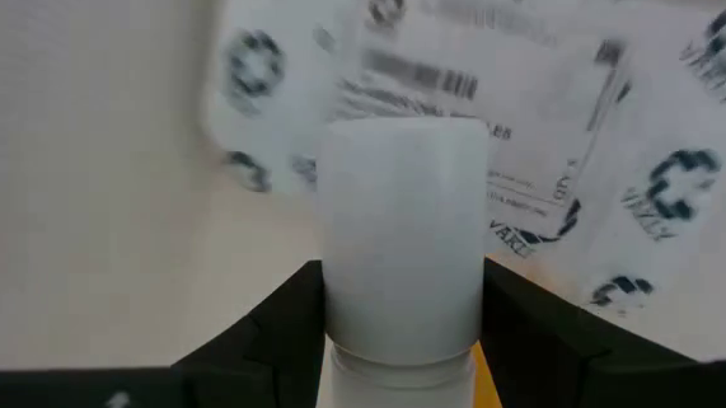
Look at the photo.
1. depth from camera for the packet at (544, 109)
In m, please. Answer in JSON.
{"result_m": 0.146}
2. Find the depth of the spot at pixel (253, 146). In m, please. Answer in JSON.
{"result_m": 0.171}
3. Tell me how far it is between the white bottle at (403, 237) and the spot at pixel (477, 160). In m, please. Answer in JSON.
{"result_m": 0.022}
